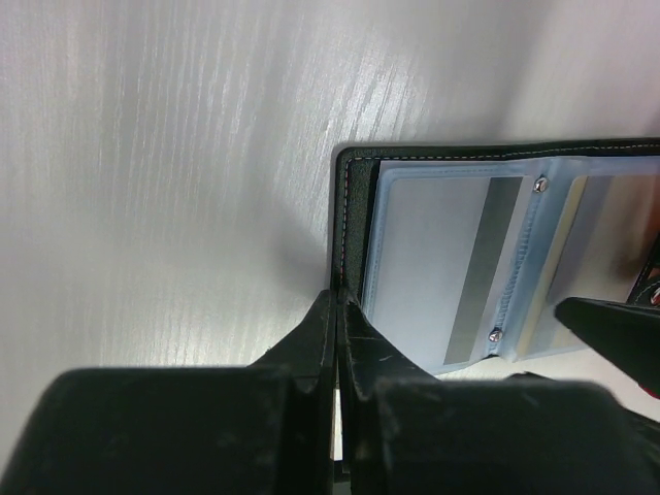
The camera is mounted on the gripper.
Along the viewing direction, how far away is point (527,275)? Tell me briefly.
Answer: Somewhere near 162 mm.
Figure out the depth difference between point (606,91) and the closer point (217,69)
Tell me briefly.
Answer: 37 mm farther.
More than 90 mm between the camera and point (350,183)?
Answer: yes
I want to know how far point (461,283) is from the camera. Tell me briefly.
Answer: About 156 mm.
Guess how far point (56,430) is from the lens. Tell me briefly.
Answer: Somewhere near 31 mm.
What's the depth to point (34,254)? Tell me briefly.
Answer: Around 115 mm.
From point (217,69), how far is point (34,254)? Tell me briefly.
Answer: Somewhere around 75 mm.
